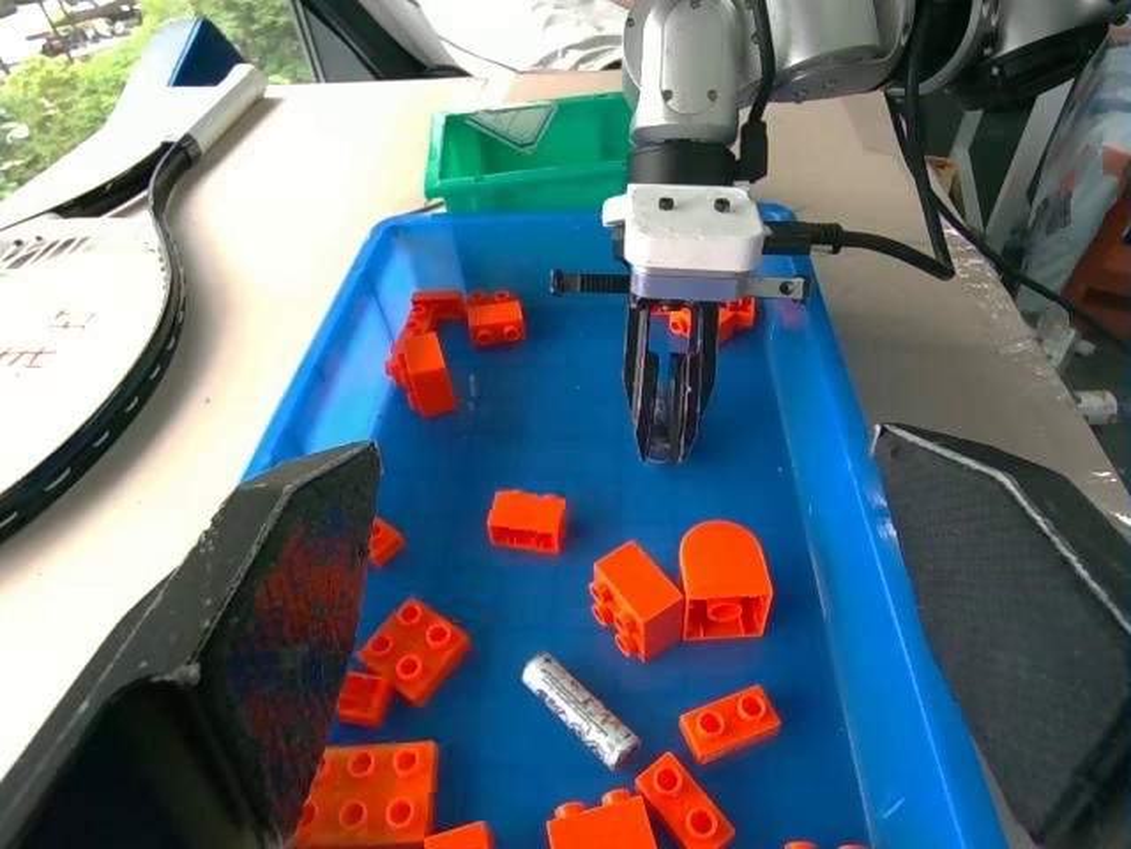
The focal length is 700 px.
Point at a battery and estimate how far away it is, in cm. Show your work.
Pixel: (575, 706)
Opposite edges: (531, 660), (628, 758)
Apparent size = sqrt((628 - 531)^2 + (758 - 660)^2) = 138 px
Physical size: about 4.4 cm
Distance from the camera = focal length * physical size / apparent size = 700 * 4.4 / 138 = 22.3 cm
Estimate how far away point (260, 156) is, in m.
0.601
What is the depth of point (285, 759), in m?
0.068
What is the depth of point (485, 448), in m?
0.328
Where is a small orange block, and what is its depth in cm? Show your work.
Pixel: (638, 600)
Opposite edges: (602, 560), (670, 645)
Apparent size = sqrt((670 - 602)^2 + (645 - 560)^2) = 109 px
Physical size: about 3.9 cm
Distance from the camera = focal length * physical size / apparent size = 700 * 3.9 / 109 = 25.0 cm
